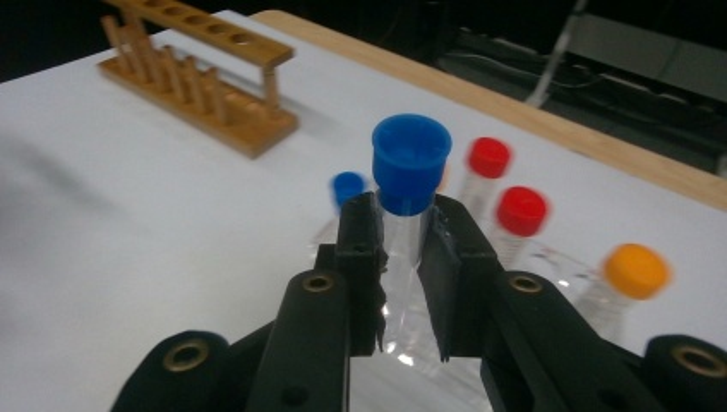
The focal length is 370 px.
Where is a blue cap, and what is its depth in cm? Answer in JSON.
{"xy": [412, 141], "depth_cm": 6.6}
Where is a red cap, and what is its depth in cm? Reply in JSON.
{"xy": [523, 206], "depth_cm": 15.3}
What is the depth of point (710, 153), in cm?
148.8
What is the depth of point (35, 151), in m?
0.335
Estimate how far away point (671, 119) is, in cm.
165.3
